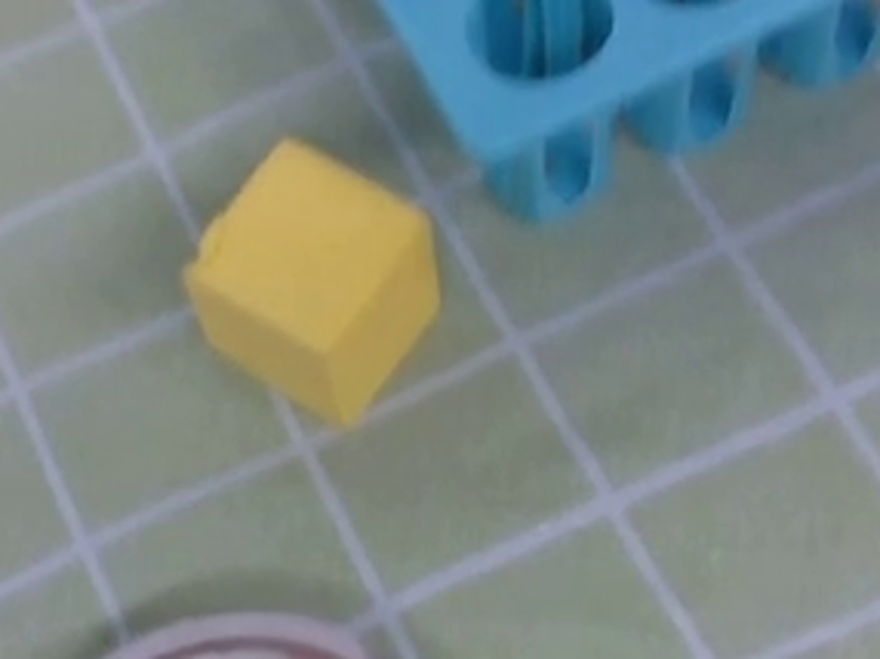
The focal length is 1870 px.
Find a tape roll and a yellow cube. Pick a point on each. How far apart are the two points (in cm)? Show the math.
Tape roll: at (235, 654), depth ≈ 34.8 cm
Yellow cube: at (309, 284), depth ≈ 35.7 cm
Difference across the image ≈ 7.1 cm
Depth difference = 35.7 - 34.8 = 0.9 cm
Distance = √(difference across the image² + depth difference²) = √(7.1² + 0.9²) = 7.2 cm
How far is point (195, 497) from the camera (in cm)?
38.2
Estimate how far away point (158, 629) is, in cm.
37.0
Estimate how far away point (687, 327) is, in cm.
38.3
